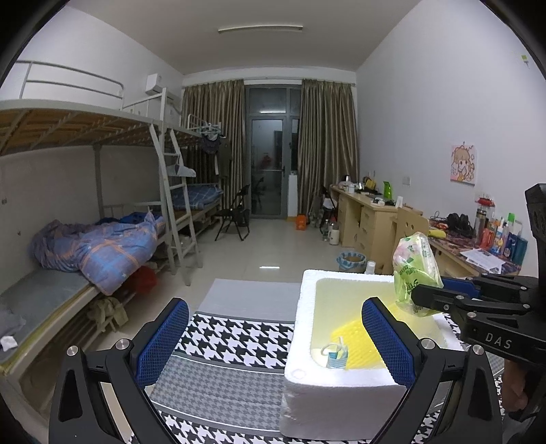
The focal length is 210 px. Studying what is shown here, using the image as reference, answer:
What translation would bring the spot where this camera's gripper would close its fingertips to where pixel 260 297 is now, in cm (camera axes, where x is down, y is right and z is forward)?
(10.5, -3.4, 35.7)

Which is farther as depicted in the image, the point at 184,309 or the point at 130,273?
the point at 130,273

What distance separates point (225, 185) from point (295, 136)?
5.139ft

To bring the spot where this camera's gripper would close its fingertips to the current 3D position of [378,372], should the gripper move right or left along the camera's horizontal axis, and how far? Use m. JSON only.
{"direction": "right", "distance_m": 0.079}

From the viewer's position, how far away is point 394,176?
87.81 inches

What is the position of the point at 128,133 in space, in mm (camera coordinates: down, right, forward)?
(-1013, -1409, 1470)

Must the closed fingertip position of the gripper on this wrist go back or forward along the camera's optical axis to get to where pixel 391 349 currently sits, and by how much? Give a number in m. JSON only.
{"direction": "back", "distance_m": 0.057}

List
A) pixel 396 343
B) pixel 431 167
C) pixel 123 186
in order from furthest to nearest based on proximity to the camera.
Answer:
pixel 123 186 → pixel 431 167 → pixel 396 343

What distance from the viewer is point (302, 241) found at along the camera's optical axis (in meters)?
2.89

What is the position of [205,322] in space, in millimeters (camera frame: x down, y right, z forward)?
(172, -141, 390)

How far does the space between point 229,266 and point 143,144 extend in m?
2.06

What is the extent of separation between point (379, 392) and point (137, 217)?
198.0cm

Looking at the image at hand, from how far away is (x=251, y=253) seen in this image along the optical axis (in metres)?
2.53

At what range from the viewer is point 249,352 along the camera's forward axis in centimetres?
32.5

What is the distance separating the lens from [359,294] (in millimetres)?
264

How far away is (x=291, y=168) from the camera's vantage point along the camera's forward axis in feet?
12.27

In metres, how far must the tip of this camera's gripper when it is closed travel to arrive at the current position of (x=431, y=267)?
0.14

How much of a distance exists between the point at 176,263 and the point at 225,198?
1.88 metres

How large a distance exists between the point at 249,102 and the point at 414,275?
4.14 meters

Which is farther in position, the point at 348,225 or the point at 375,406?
the point at 348,225

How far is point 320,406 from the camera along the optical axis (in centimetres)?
13.2

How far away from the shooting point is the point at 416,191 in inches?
69.53

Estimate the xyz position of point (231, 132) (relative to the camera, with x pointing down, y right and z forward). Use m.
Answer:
(-1.896, -0.769, 3.362)

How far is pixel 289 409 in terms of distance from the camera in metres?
0.14

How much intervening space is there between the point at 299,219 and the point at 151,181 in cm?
245.3

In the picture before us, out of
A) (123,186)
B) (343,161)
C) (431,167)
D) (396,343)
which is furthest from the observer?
(343,161)
